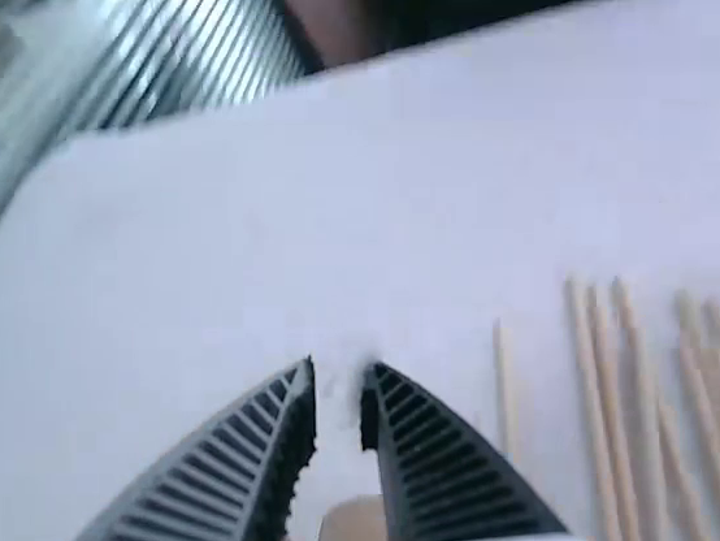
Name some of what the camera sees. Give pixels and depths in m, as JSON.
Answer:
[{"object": "chopsticks", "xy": [607, 395], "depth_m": 0.246}]

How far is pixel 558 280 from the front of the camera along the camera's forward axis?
0.29 meters

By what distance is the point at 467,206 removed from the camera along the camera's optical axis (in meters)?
0.34

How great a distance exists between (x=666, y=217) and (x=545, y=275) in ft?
0.21

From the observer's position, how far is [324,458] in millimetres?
277

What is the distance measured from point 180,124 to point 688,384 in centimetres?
47.2

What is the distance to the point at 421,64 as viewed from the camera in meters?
0.45

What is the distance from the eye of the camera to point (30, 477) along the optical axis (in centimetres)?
33.7

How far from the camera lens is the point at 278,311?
345 mm

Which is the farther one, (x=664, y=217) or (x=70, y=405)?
(x=70, y=405)

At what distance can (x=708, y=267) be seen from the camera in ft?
0.87

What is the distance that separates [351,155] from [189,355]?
0.17 meters

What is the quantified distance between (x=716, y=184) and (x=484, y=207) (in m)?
0.11

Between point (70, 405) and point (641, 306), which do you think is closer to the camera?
point (641, 306)

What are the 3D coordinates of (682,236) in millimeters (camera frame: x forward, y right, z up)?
(279, 151, 16)

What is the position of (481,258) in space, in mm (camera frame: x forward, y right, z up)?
(315, 65, 7)

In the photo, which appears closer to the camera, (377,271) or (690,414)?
(690,414)

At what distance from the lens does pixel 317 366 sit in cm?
31.1
